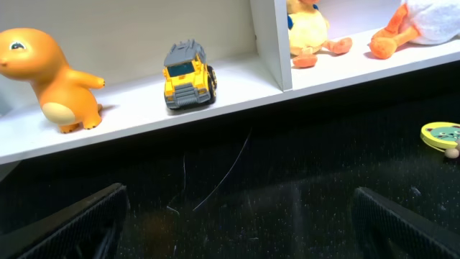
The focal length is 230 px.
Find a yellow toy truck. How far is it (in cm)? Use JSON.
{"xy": [190, 85], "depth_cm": 28.1}
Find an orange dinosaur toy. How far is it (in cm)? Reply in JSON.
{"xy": [34, 63], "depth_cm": 26.5}
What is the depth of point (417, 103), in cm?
37.0
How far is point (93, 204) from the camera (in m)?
0.081
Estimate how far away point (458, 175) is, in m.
0.251
